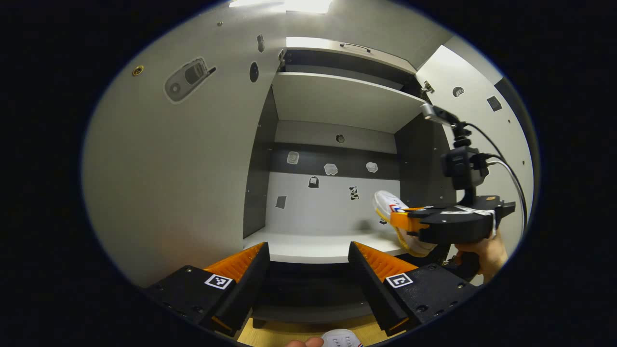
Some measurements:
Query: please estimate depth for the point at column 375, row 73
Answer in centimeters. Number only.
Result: 40.2
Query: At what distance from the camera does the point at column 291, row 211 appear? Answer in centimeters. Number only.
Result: 47.2
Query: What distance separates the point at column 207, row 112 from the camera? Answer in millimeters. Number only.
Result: 104
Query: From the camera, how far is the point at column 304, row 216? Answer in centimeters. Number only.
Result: 47.2
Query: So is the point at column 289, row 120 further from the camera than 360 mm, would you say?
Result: Yes.
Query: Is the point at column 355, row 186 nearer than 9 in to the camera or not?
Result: No.
